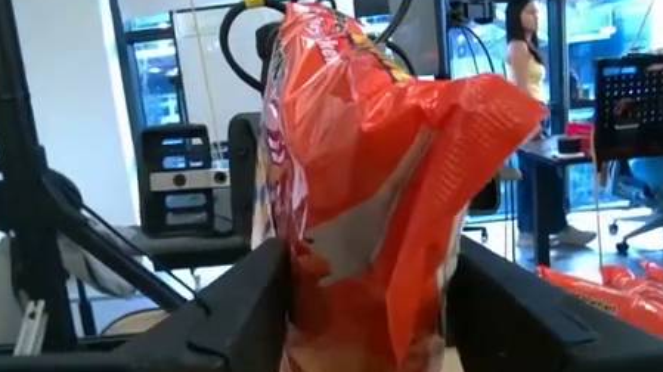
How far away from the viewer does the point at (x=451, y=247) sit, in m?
Around 0.09 meters.
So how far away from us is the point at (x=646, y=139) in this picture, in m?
Around 2.13 meters.
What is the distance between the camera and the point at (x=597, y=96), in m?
Around 2.12 meters.
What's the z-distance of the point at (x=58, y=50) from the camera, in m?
Around 3.15 meters.
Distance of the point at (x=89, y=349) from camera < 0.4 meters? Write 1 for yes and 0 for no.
0
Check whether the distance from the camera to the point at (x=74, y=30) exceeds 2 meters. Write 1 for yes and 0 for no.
1
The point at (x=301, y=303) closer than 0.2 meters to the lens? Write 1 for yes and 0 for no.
1
